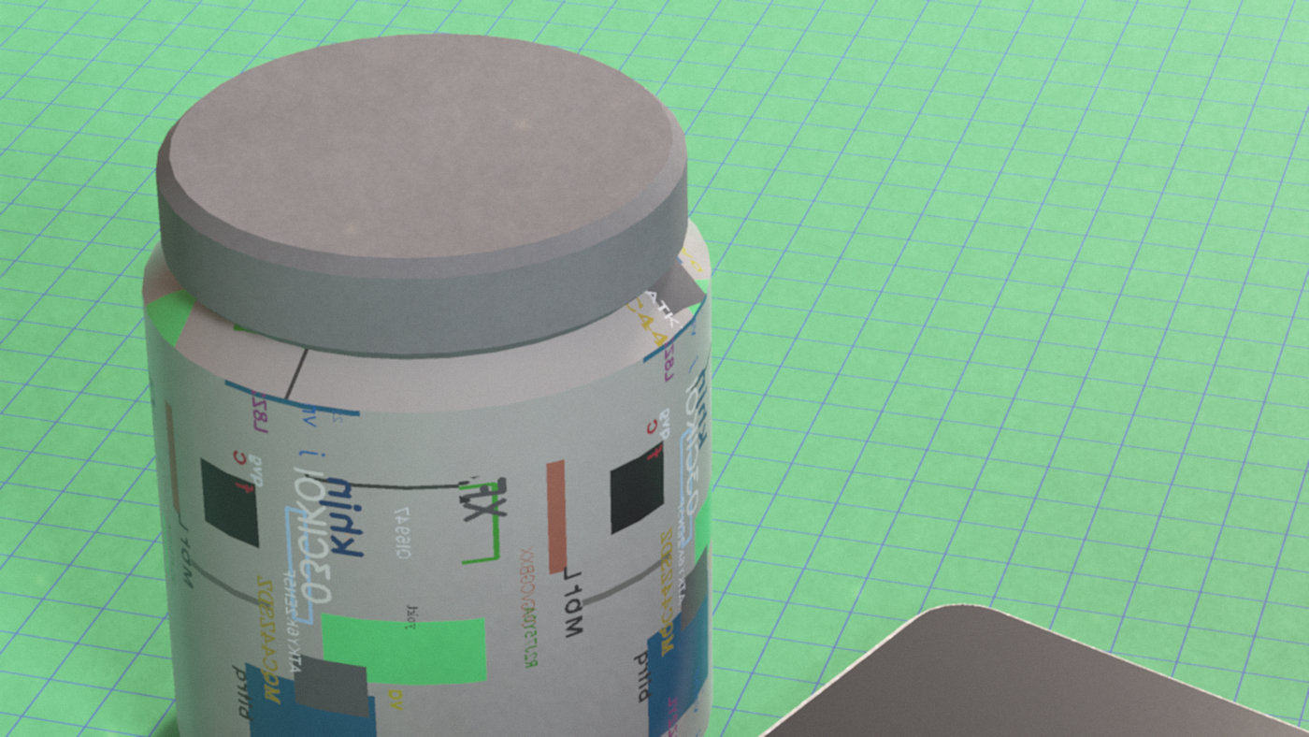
Question: Please report the distance between the lens and the jar seen at (432, 398). In inches, please. No need to be exact.
Answer: Roughly 21 in.

Question: Depth of the spot at (582, 325) from the viewer? In inches, please. No need to be exact.
Answer: Roughly 21 in.

Question: Nearer to camera: the spot at (556, 599), or the spot at (716, 260)?
Answer: The spot at (556, 599).

Question: At what distance from the camera does the spot at (595, 414) appear? In inches, please. No need to be exact.
Answer: Roughly 21 in.

Question: How far away from the viewer does the spot at (545, 76) sit? In inches, please. No need to be exact.
Answer: Roughly 23 in.

Question: Ranking the spot at (1256, 612) and the spot at (503, 522) by distance from the camera, which comes out farther?
Answer: The spot at (1256, 612).

